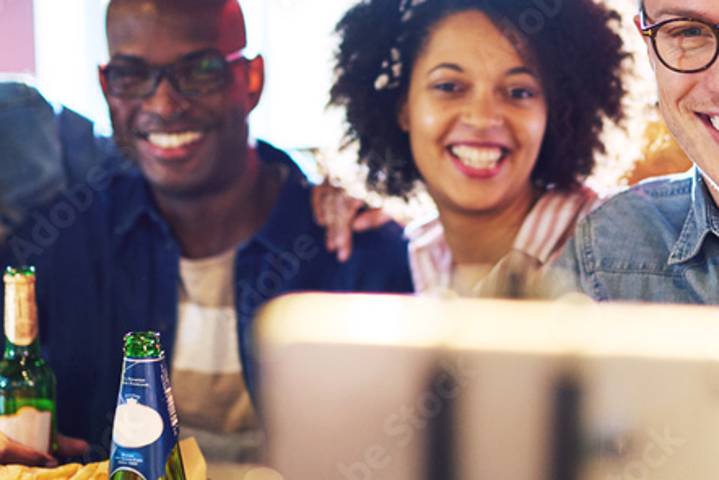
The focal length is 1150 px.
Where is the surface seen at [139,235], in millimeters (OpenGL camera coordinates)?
(-389, 9, -2089)

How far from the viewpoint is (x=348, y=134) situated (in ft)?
7.16

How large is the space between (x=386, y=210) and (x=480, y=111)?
12.7 inches

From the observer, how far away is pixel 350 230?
198 cm

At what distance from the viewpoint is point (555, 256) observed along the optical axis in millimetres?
1777

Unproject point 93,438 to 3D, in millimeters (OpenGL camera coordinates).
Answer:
(-463, -348, -2067)

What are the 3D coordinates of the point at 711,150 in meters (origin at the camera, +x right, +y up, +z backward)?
(0.45, 0.11, -1.44)

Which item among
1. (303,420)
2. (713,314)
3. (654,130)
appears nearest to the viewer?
(713,314)

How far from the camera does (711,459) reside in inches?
59.8

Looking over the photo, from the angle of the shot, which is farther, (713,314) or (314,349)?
(314,349)

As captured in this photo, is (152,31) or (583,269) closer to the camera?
(583,269)

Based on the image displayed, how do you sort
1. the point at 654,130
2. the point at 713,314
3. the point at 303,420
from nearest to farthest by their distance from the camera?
the point at 713,314
the point at 303,420
the point at 654,130

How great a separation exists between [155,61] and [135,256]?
1.14 feet

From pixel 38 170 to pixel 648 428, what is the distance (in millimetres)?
1345

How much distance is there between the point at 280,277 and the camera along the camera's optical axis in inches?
77.9

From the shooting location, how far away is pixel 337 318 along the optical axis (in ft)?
6.51

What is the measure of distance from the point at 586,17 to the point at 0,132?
3.94 ft

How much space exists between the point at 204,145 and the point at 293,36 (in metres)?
6.45

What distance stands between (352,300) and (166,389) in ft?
2.47

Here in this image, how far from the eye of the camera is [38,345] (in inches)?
70.6

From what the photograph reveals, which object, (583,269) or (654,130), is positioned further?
(654,130)

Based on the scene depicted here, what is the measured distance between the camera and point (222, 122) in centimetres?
202

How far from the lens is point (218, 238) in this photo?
208 centimetres
